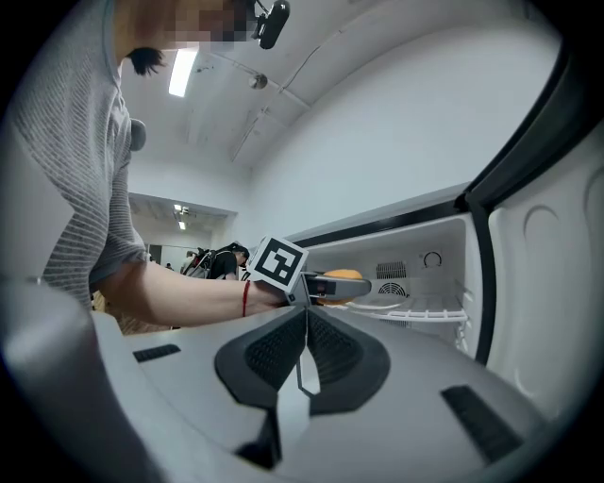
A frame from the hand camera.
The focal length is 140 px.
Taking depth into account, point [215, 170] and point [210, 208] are 760 millimetres apart.
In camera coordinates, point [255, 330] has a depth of 68 millimetres.
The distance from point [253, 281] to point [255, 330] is 147 millimetres.
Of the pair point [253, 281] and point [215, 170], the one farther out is point [215, 170].
